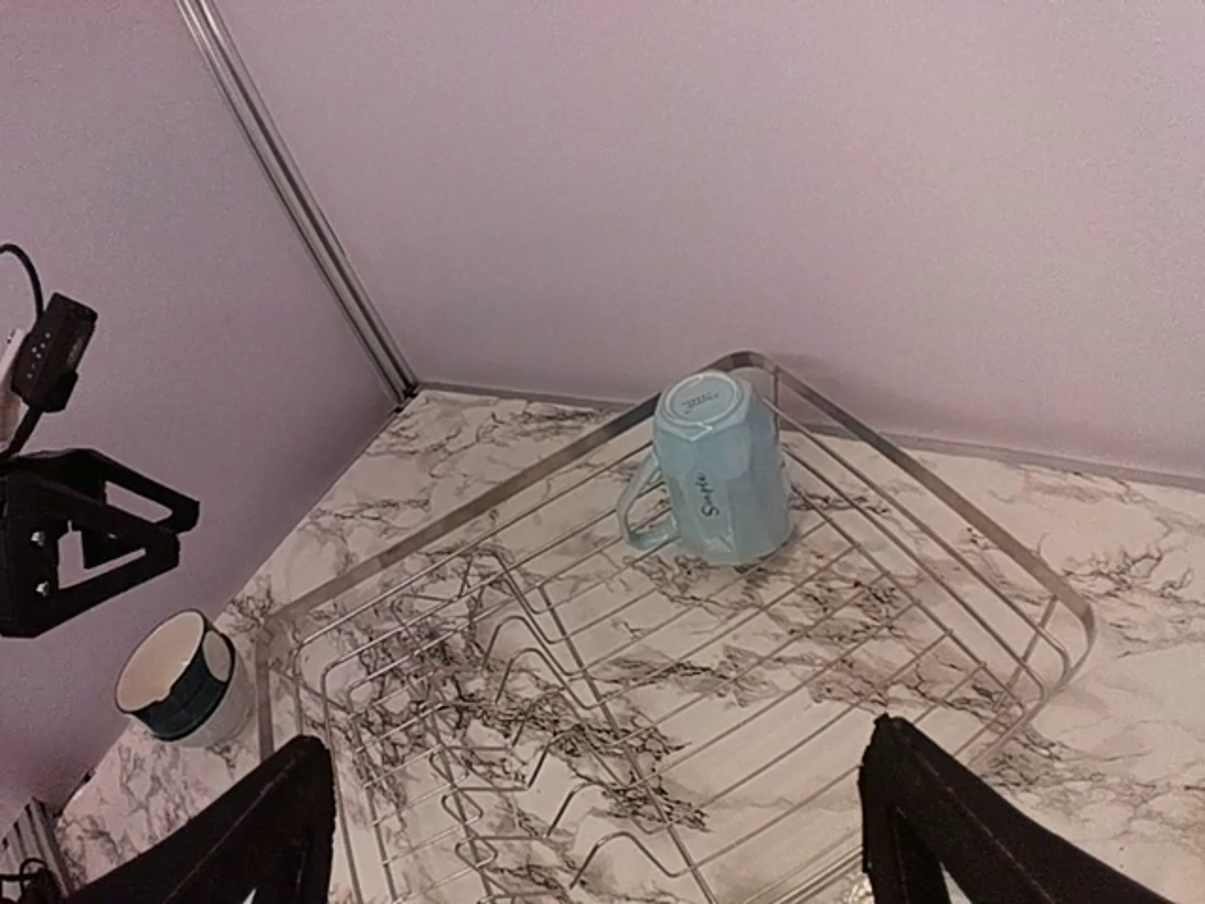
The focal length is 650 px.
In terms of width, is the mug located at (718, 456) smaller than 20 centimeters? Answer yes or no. Yes
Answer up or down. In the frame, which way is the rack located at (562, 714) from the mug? Down
